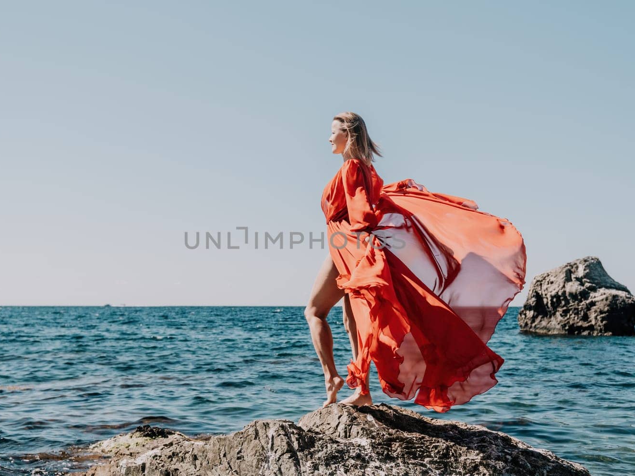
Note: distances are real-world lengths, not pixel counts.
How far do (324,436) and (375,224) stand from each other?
1613mm

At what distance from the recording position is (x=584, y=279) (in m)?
30.9

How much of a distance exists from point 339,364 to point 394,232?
13.1 m

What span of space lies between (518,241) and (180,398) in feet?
28.4

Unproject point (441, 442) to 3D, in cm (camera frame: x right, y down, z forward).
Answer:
(92, 151, 442)

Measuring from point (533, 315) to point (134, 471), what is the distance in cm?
3138

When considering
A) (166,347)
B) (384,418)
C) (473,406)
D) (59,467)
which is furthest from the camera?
(166,347)

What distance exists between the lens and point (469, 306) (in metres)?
4.76

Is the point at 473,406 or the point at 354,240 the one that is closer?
the point at 354,240

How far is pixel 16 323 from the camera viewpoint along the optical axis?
52.4m

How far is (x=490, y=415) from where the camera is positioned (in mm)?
10073

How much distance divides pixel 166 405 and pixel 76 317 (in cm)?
6466

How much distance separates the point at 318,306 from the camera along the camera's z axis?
492cm

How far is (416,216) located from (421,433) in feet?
5.76

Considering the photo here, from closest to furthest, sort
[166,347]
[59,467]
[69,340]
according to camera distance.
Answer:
[59,467]
[166,347]
[69,340]

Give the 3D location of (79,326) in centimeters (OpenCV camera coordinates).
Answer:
(-1889, 703, 4626)

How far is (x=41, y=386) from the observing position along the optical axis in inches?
544

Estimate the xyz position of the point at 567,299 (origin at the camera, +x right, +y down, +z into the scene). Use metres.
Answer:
(12.89, 3.16, 31.12)

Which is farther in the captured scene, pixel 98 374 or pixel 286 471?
pixel 98 374

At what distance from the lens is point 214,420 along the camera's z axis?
9742 mm

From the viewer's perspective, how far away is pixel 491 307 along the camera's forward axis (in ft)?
15.7

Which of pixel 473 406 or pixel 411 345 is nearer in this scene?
pixel 411 345

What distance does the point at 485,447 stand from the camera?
4505 mm
